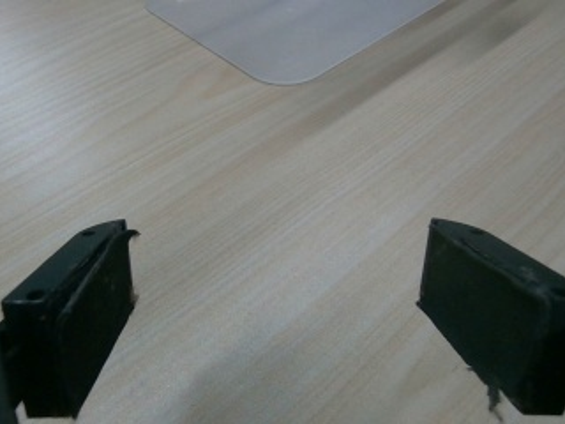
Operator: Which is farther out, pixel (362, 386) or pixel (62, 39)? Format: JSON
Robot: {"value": "pixel (62, 39)"}
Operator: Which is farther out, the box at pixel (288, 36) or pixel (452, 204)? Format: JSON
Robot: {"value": "box at pixel (288, 36)"}
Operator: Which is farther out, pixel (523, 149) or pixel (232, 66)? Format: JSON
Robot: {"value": "pixel (232, 66)"}
